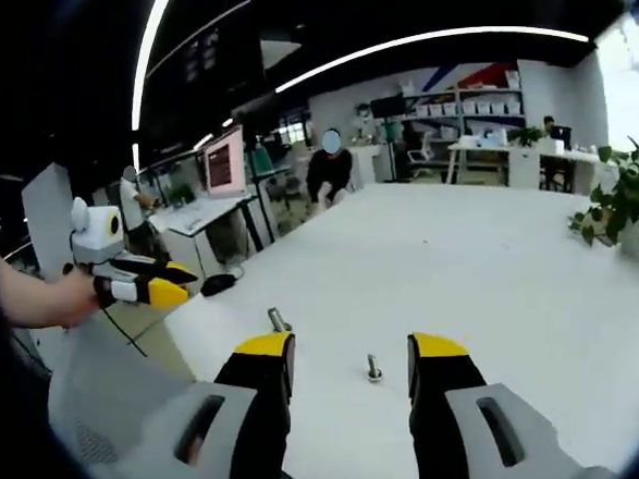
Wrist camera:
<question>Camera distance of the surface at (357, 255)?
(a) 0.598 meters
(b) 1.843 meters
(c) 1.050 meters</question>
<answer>(a) 0.598 meters</answer>
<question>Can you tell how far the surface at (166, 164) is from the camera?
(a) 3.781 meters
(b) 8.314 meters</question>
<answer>(a) 3.781 meters</answer>
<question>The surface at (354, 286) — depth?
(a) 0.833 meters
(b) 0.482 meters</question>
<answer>(b) 0.482 meters</answer>
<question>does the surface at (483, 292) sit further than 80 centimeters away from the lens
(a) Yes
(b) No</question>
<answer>(b) No</answer>
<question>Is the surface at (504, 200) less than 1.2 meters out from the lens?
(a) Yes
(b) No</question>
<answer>(a) Yes</answer>
